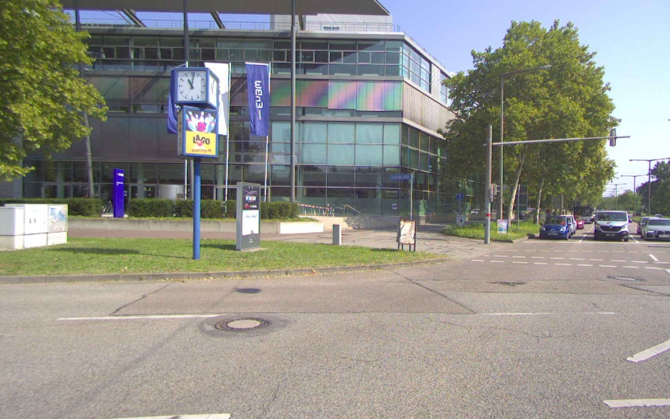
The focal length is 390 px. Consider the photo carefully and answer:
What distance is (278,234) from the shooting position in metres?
20.3

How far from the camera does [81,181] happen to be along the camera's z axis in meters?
35.9

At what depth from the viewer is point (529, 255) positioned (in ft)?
51.7

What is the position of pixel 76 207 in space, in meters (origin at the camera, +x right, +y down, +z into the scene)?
(-15.70, -0.09, 23.69)

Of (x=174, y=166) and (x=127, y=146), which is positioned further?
(x=174, y=166)

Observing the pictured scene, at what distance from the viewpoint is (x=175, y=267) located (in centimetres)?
990

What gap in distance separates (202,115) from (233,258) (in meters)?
4.08

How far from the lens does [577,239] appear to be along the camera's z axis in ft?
81.2

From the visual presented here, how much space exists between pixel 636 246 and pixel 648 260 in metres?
6.79

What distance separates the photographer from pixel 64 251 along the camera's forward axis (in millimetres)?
11912

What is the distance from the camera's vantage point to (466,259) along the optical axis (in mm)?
14211

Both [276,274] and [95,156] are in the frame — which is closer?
[276,274]

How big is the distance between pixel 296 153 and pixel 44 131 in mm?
21515

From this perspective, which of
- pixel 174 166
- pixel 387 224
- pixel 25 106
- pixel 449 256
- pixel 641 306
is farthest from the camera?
pixel 174 166

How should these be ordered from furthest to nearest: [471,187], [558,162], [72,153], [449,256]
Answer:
[471,187]
[558,162]
[72,153]
[449,256]

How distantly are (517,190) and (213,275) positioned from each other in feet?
110

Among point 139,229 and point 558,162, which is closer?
point 139,229

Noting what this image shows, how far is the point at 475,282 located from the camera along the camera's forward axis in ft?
30.5

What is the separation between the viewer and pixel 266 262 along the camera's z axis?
11.0 meters

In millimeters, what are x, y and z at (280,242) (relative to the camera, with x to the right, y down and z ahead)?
(-2220, 1294, 16008)

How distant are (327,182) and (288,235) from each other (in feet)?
55.1

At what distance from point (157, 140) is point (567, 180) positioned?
200ft

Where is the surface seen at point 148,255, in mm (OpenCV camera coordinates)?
(-5572, 1319, 11655)
